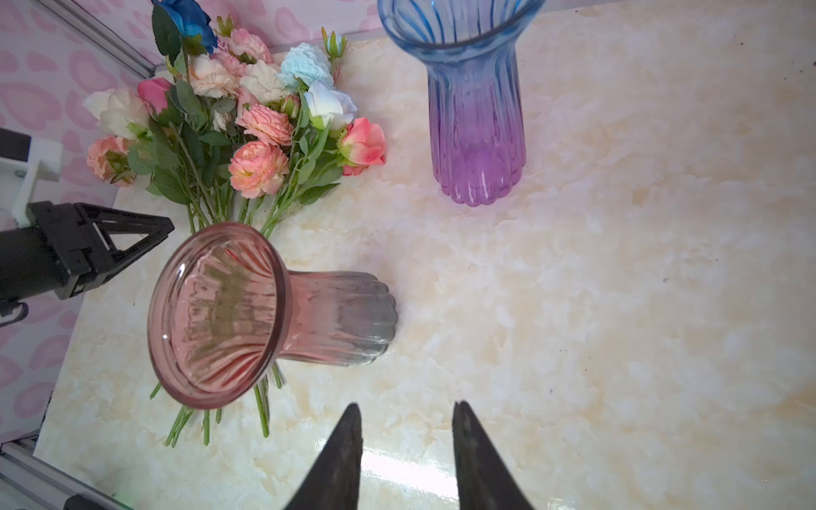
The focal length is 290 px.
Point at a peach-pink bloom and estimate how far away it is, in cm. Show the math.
Pixel: (364, 140)
Edge pixels: (339, 149), (385, 141)
Size in the image = √((385 − 339)² + (149 − 141)²) = 47 px
Actual size ≈ 6.3 cm
Depth = focal length × actual size ÷ size in the image = 290 × 6.3 ÷ 47 = 38.9 cm
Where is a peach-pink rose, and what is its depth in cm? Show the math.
Pixel: (259, 165)
Edge pixels: (244, 197), (269, 145)
Size in the image = √((269 − 244)² + (197 − 145)²) = 58 px
Actual size ≈ 7.3 cm
Depth = focal length × actual size ÷ size in the image = 290 × 7.3 ÷ 58 = 36.5 cm
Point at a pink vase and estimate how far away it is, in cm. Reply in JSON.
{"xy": [239, 312], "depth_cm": 21.1}
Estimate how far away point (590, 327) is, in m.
0.293
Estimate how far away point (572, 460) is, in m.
0.275
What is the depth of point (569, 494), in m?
0.270
